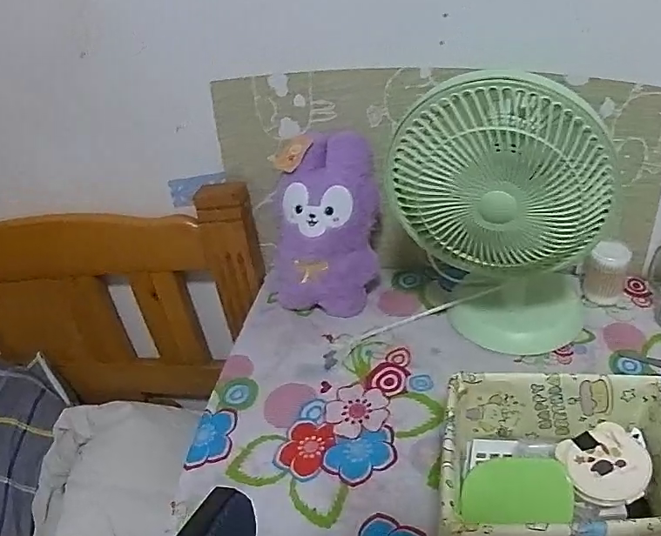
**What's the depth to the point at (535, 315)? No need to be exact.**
The point at (535, 315) lies at roughly 622 mm from the camera.

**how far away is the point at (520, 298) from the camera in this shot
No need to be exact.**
The z-distance from the camera to the point at (520, 298) is 635 mm.

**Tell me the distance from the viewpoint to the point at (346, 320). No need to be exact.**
The point at (346, 320) has a depth from the camera of 696 mm.

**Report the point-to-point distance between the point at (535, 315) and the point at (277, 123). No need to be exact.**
Between the point at (535, 315) and the point at (277, 123), the distance is 418 mm.

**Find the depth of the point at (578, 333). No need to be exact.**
The scene depth at the point at (578, 333) is 610 mm.

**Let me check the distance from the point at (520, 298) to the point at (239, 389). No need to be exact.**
The Euclidean distance from the point at (520, 298) to the point at (239, 389) measures 361 mm.

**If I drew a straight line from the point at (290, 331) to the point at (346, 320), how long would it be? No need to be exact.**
The distance of the point at (290, 331) from the point at (346, 320) is about 74 mm.

